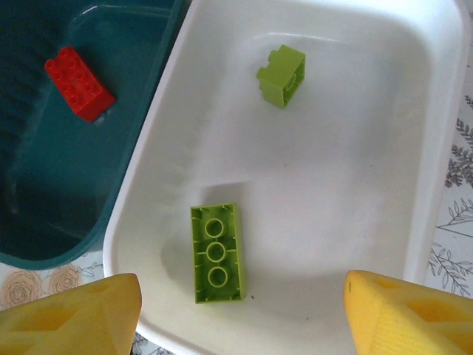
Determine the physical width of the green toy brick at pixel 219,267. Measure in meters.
approx. 0.03 metres
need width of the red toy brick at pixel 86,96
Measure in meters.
approx. 0.03 metres
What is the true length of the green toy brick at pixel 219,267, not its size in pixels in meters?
approx. 0.06 metres
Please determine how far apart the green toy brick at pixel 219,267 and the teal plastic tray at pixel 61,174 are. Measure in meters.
approx. 0.17 metres
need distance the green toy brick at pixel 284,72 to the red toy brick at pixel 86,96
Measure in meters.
approx. 0.17 metres
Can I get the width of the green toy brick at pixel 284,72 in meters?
approx. 0.04 metres
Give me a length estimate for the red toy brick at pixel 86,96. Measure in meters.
approx. 0.06 metres
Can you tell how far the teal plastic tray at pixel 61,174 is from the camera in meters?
approx. 0.25 metres
